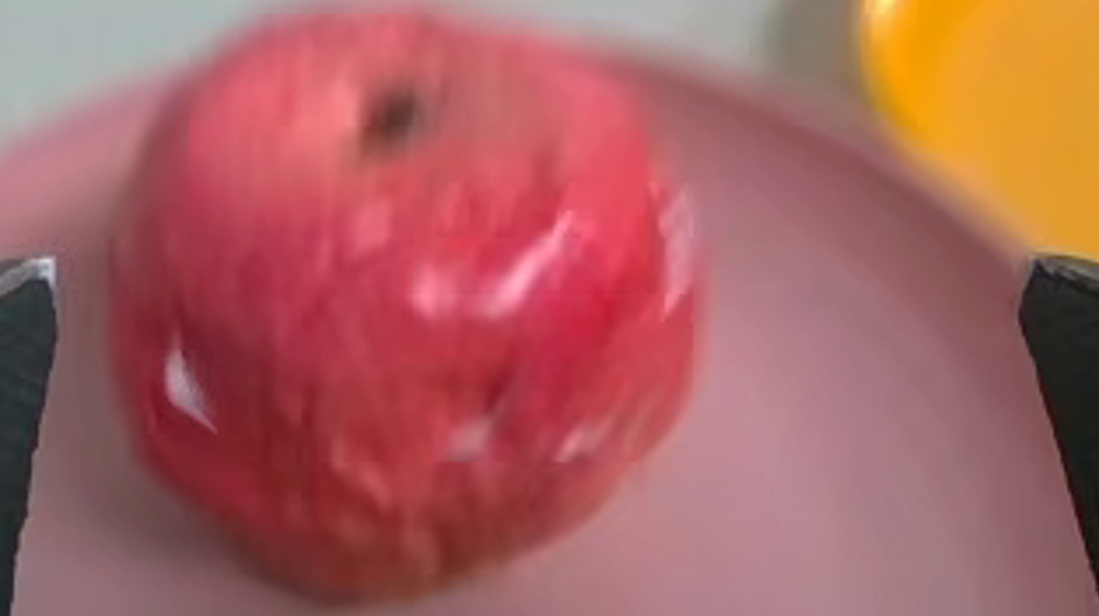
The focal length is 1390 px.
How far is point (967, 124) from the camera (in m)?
0.259
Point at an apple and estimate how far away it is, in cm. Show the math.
Location: (407, 288)
Opposite edges: (110, 301), (701, 301)
Span in the image = 701 - 110 = 591 px
True span ≈ 7.7 cm
Depth = focal length * true span / span in the image = 1390 * 7.7 / 591 = 18.1 cm
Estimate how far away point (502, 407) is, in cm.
16.5
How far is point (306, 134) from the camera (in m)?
0.170
